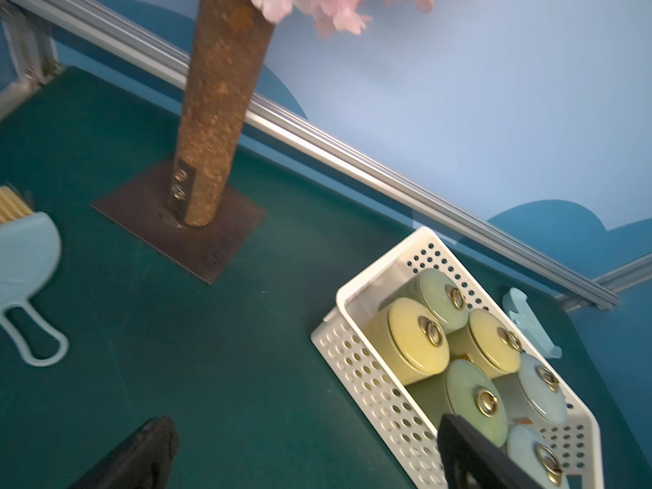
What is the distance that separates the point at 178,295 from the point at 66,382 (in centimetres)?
10.0

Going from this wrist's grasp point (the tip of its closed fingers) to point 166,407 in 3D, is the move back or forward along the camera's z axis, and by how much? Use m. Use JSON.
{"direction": "forward", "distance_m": 0.114}

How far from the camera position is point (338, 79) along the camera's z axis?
1.348 feet

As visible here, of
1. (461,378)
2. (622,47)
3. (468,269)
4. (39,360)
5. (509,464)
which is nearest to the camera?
(509,464)

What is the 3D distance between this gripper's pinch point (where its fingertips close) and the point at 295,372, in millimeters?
203

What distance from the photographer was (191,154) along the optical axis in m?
0.24

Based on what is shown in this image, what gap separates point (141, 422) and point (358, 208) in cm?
42.6

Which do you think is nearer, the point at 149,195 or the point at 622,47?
the point at 149,195

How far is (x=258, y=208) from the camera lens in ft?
1.24

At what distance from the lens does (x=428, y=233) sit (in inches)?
16.38

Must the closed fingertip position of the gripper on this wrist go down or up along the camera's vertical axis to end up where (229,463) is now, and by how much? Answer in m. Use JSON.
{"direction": "down", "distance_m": 0.110}

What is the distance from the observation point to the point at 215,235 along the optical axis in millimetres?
315

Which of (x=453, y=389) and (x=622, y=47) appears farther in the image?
(x=622, y=47)

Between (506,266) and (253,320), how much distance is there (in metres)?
0.64

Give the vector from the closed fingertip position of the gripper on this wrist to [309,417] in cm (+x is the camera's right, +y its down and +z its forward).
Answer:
(-1.1, 10.4, 17.0)

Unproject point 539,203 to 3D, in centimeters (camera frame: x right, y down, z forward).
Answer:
(40.8, -7.1, 56.4)

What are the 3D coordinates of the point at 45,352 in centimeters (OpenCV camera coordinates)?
(-21.2, 7.6, 18.6)

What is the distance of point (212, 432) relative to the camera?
212 mm

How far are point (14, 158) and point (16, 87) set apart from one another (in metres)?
0.17

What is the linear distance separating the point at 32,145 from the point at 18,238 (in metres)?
0.11

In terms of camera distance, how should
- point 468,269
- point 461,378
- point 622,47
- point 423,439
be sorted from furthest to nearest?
1. point 468,269
2. point 622,47
3. point 461,378
4. point 423,439

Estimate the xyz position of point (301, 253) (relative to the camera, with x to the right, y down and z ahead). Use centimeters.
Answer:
(-3.6, 1.3, 37.7)

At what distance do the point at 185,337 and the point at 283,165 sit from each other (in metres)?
0.31

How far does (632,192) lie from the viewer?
54.3 centimetres

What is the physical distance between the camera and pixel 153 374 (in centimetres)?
21.3

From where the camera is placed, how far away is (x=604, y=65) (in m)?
0.40

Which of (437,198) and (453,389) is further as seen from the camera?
(437,198)
